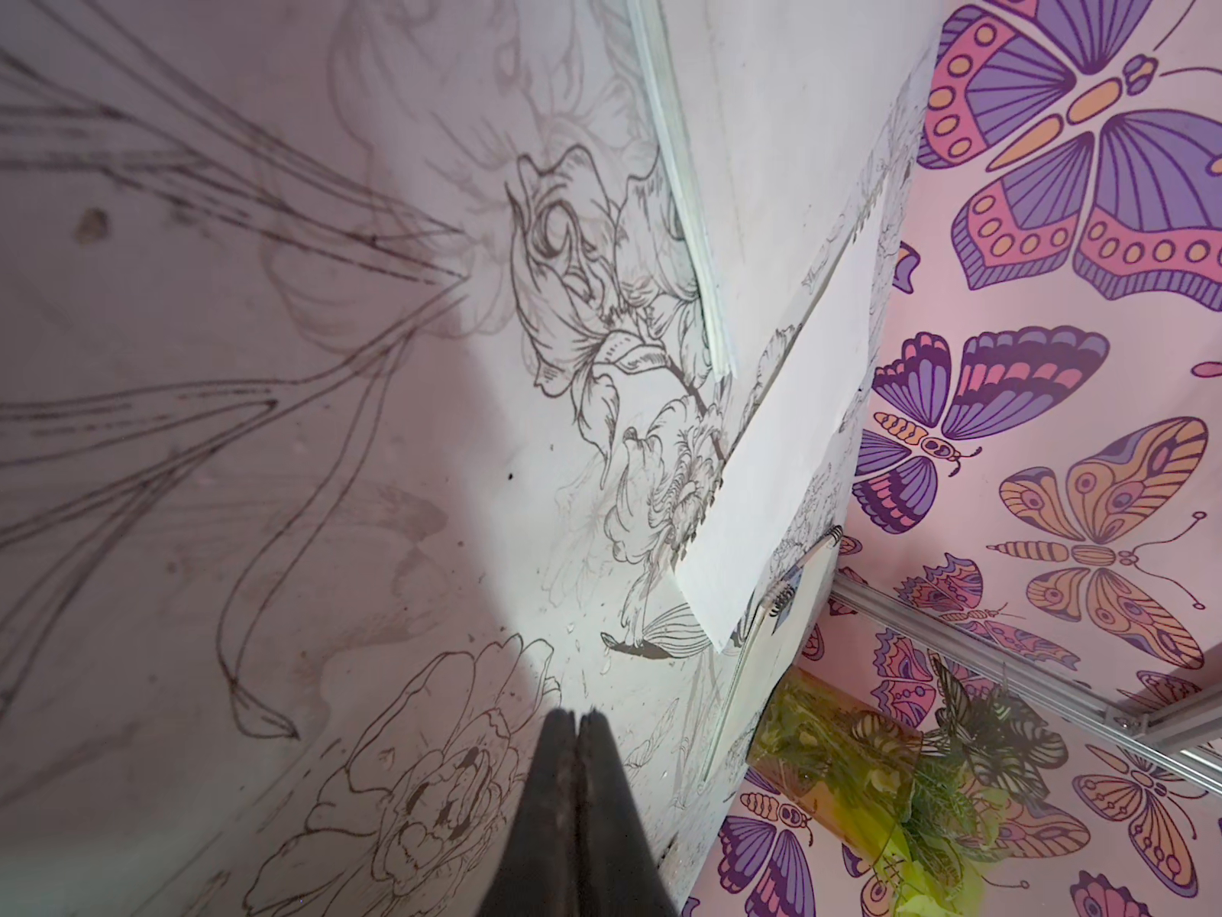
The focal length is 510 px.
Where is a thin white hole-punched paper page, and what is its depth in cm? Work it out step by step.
Location: (779, 453)
Edge pixels: (695, 616), (875, 261)
Apparent size = sqrt((875 - 695)^2 + (616 - 261)^2) = 398 px
Physical size: about 25.6 cm
Depth = focal length * physical size / apparent size = 510 * 25.6 / 398 = 32.8 cm
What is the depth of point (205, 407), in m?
0.073
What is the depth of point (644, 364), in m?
0.162
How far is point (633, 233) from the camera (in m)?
0.136
